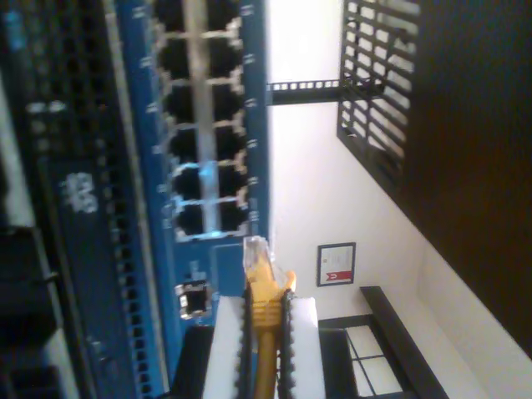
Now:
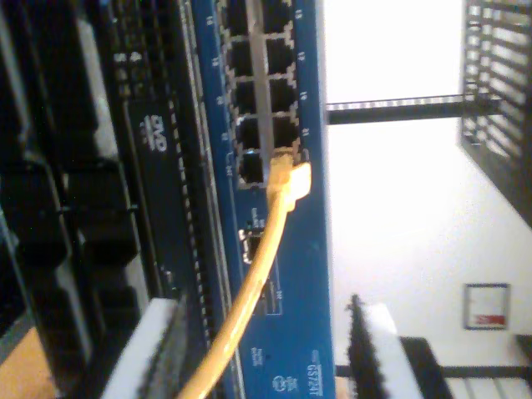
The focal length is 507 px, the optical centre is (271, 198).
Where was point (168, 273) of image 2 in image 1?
[96, 343]
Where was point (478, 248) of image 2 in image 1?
[327, 212]
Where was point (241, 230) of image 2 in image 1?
[179, 285]
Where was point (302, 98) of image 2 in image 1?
[251, 145]
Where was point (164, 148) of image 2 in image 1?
[92, 209]
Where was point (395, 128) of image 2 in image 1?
hidden
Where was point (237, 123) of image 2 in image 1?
[177, 174]
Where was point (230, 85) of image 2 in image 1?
[168, 133]
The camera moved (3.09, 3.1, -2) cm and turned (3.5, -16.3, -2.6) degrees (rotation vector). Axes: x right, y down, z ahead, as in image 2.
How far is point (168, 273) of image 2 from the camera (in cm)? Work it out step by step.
In image 1: (96, 343)
Lens distortion: small
Without the rotation = (96, 343) rotated by (-3.5, 16.3, 2.6) degrees = (238, 363)
Shift in y = 363 - 273 = 90 px
Pixels from centre = 363 - 198 = 165 px
Depth = (focal length × move down - pixels from centre × move ahead) / shift = (507 × 3.1 - 165 × (-2)) / 90 = (1571.7 - (-330)) / 90 = 1901.7 / 90 = 21.1 cm
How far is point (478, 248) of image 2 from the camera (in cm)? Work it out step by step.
In image 1: (327, 212)
Lens distortion: small
Without the rotation = (327, 212) rotated by (-3.5, 16.3, 2.6) degrees = (481, 252)
Shift in y = 252 - 248 = 4 px, too small to triangulate
Estimated depth ≈ 391.5 cm
